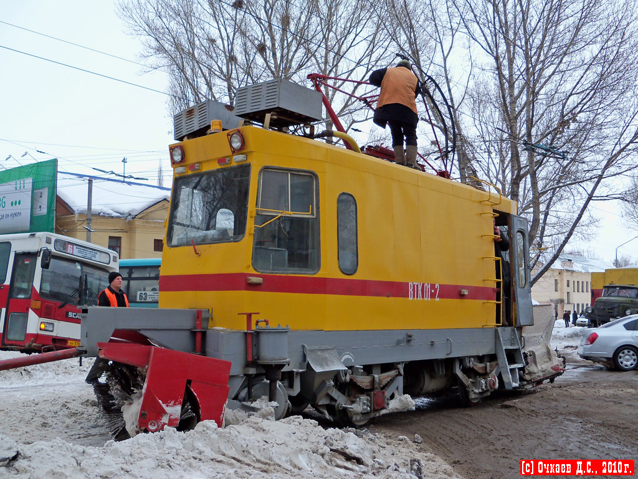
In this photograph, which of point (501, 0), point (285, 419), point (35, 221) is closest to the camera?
point (285, 419)

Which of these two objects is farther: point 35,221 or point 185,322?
point 35,221

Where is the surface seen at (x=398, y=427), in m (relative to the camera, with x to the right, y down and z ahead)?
(1.06, 2.51, 8.07)

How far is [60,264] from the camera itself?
652 inches

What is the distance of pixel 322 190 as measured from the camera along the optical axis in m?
7.19

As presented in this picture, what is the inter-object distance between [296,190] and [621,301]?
1021 inches

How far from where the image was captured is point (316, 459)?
207 inches

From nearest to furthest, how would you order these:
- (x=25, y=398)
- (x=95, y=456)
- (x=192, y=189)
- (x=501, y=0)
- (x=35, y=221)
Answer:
1. (x=95, y=456)
2. (x=192, y=189)
3. (x=25, y=398)
4. (x=501, y=0)
5. (x=35, y=221)

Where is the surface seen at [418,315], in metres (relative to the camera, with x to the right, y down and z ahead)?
(1.41, 1.07, 8.50)

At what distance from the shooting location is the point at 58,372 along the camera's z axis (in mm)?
14422

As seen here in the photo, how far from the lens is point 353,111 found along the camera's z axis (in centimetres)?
2125

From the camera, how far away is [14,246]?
54.0 feet

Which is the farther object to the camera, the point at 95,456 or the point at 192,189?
the point at 192,189

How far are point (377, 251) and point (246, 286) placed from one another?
212cm

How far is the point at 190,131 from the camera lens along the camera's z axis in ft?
25.6

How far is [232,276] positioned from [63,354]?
1.85m

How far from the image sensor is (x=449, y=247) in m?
9.35

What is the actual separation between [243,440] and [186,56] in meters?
19.0

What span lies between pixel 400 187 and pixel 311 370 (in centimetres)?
303

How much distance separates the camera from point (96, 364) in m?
6.30

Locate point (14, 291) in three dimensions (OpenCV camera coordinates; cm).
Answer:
(-817, 140, 1620)

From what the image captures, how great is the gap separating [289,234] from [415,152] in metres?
3.67

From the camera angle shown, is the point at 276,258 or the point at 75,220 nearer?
the point at 276,258
